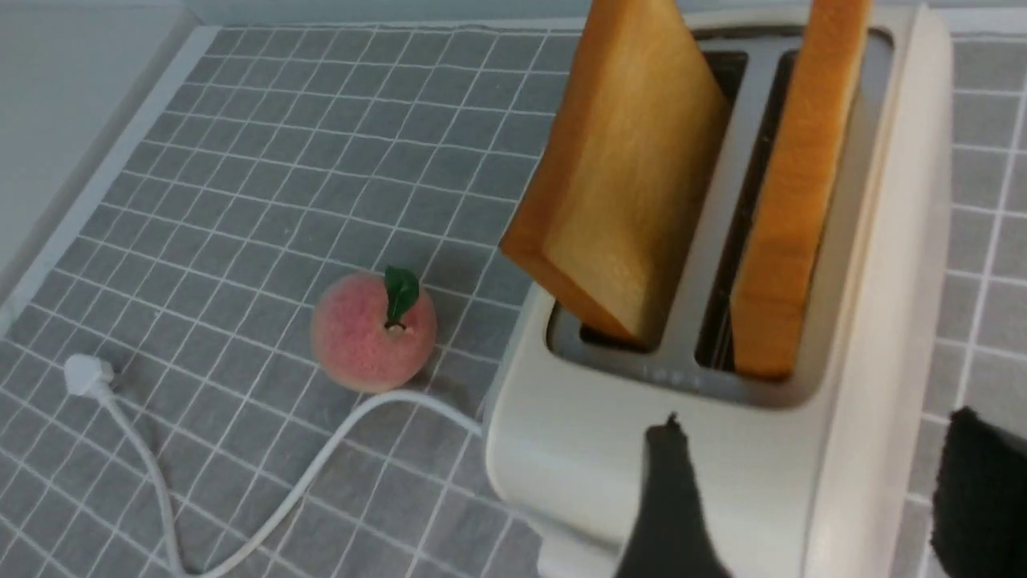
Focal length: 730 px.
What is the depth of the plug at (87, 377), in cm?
58.8
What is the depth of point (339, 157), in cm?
64.4
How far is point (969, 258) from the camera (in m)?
0.383
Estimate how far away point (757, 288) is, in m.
0.204
